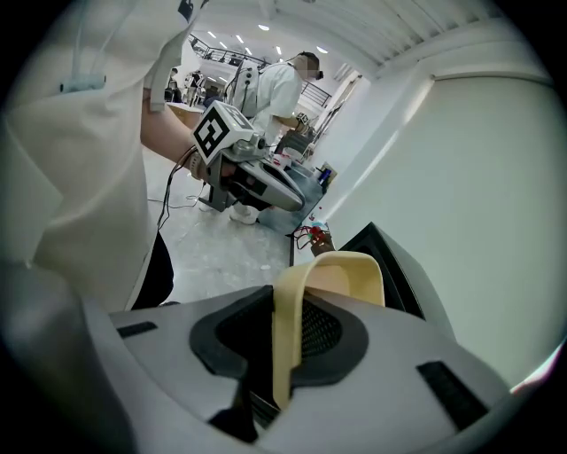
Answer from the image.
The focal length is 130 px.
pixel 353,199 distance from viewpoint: 126.4 cm.
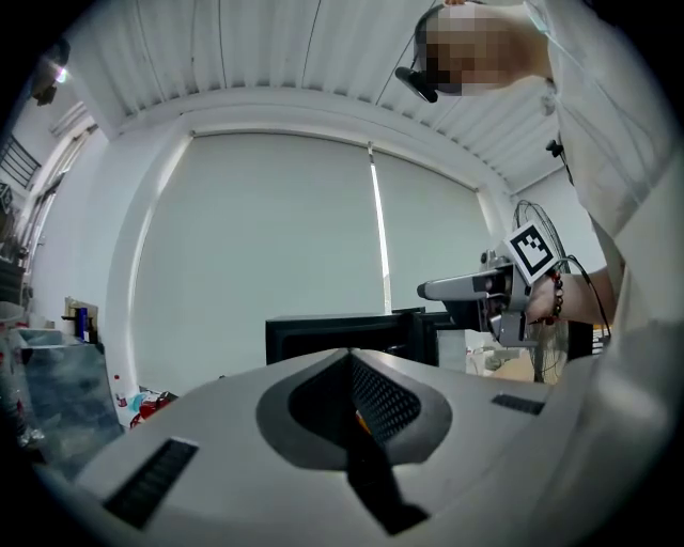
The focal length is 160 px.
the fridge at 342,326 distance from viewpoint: 35.1 cm.
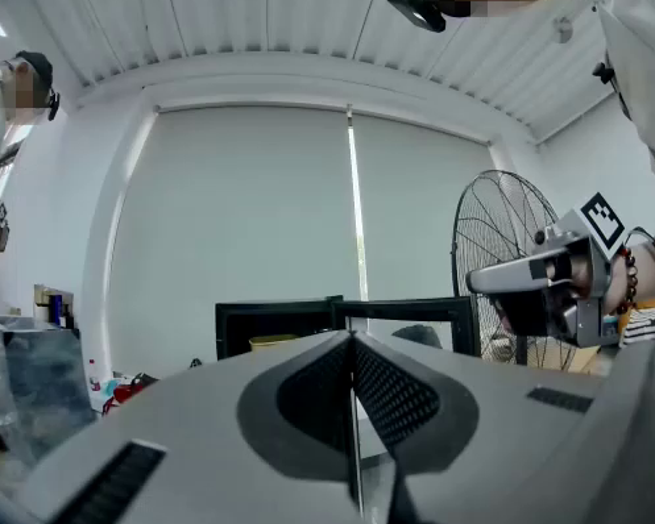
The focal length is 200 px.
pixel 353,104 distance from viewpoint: 137.6 cm.
